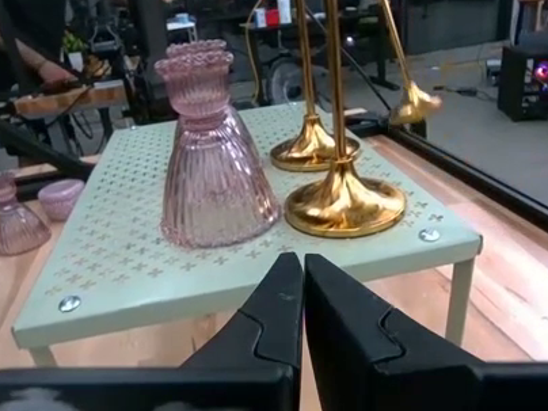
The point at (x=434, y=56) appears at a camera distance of 207 inches.
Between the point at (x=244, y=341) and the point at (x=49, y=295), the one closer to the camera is the point at (x=244, y=341).
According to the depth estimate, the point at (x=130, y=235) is 10 inches from the camera.
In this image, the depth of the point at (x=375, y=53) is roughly 204 inches.
